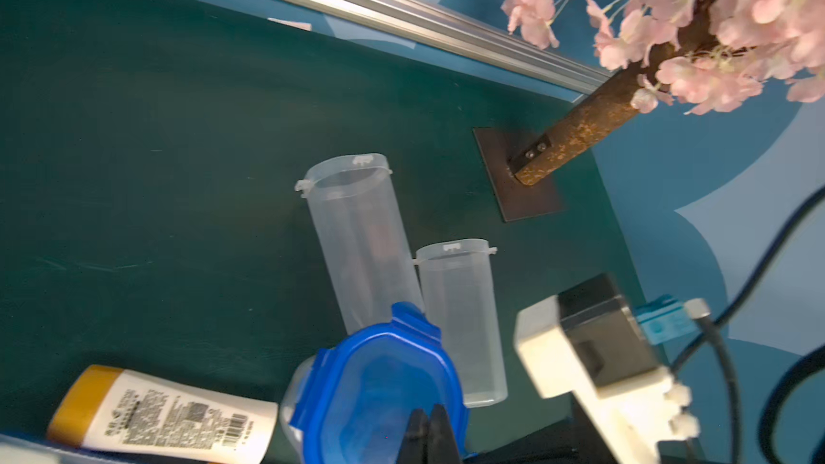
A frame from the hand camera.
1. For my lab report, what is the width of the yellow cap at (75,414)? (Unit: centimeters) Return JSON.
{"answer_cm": 2.0}
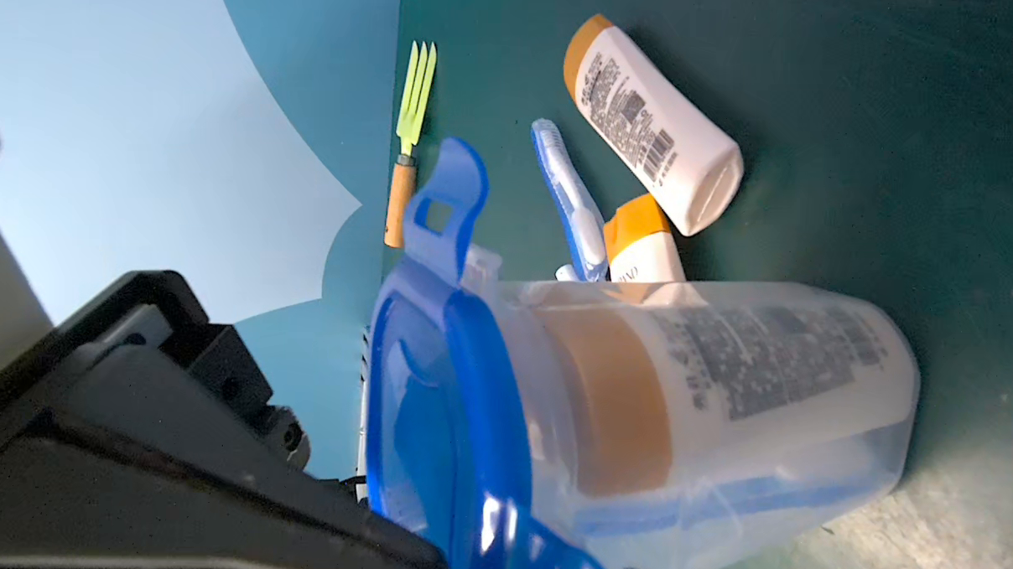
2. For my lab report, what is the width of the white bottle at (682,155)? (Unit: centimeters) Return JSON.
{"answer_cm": 3.6}
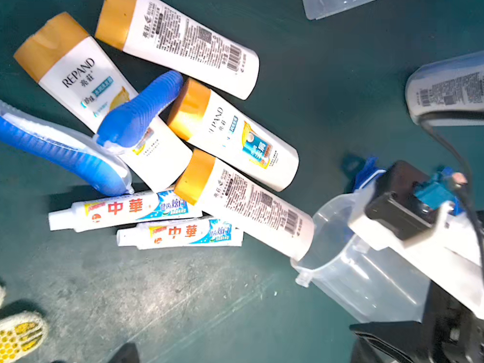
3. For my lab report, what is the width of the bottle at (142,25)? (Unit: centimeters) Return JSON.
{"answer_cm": 3.6}
